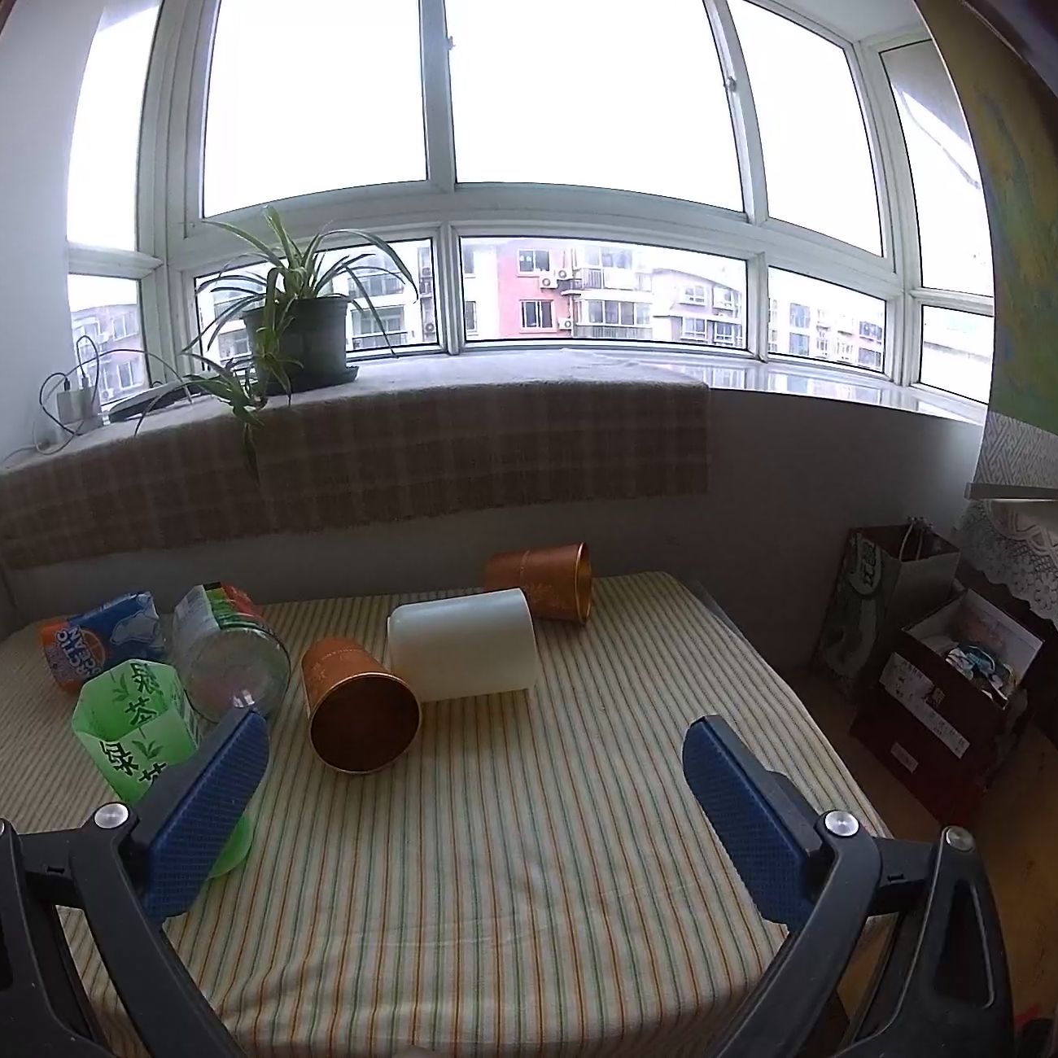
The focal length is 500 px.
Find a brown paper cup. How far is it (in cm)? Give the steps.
Pixel: (551, 578)
Opposite edges: (536, 617), (539, 549)
Size in pixels = sqrt((539 - 536)^2 + (617 - 549)^2) = 68 px
True size ≈ 5.8 cm
Distance from the camera = focal length * true size / size in pixels = 500 * 5.8 / 68 = 42.6 cm
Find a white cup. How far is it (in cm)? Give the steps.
Pixel: (469, 644)
Opposite edges: (390, 657), (534, 636)
Size in pixels = sqrt((534 - 390)^2 + (657 - 636)^2) = 146 px
True size ≈ 9.7 cm
Distance from the camera = focal length * true size / size in pixels = 500 * 9.7 / 146 = 33.2 cm
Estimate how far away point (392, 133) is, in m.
0.907
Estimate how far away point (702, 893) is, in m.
0.198
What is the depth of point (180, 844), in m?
0.062
